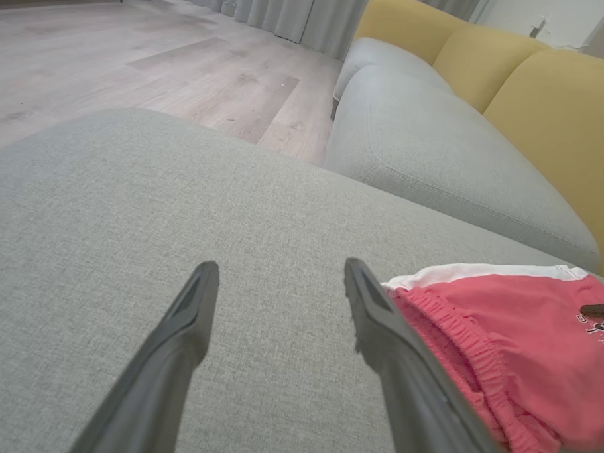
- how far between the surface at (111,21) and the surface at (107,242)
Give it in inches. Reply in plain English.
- The surface at (111,21) and the surface at (107,242) are 94.5 in apart.
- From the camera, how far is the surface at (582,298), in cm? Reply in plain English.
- The surface at (582,298) has a depth from the camera of 28.2 cm.
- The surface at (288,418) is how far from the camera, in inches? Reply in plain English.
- From the viewpoint of this photo, the surface at (288,418) is 6.6 in away.
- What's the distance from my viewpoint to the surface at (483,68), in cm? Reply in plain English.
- In this image, the depth of the surface at (483,68) is roughly 166.4 cm.
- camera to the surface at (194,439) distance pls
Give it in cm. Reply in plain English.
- The surface at (194,439) sits 14.6 cm from the camera.
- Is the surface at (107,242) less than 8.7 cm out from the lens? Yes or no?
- no
